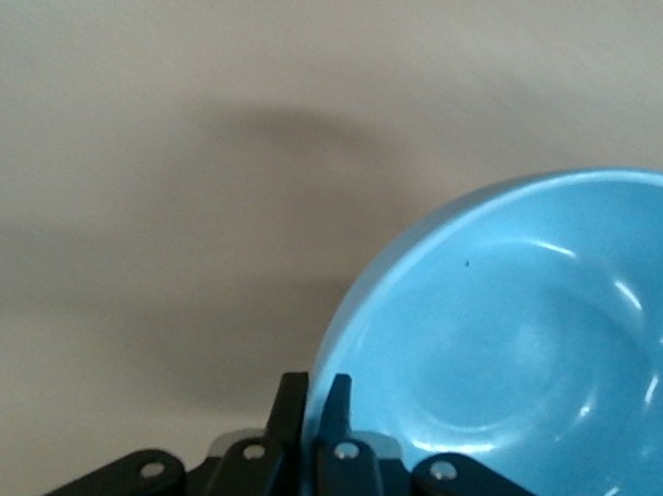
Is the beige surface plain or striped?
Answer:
Plain
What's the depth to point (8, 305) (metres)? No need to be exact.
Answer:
~0.23 m
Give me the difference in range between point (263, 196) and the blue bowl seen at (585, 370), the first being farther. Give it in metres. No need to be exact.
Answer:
~0.04 m
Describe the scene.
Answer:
A black gripper at the bottom of the view has its two fingers on either side of the rim of a shiny light blue bowl. The bowl is partly cut off at the right, and a plain beige surface with soft shadows fills the rest of the view.
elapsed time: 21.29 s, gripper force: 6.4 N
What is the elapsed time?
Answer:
The elapsed time is 21.29 s.
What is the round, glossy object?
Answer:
A light blue bowl
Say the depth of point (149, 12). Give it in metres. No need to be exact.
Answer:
~0.21 m
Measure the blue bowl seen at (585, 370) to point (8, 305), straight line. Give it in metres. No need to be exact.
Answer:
~0.22 m
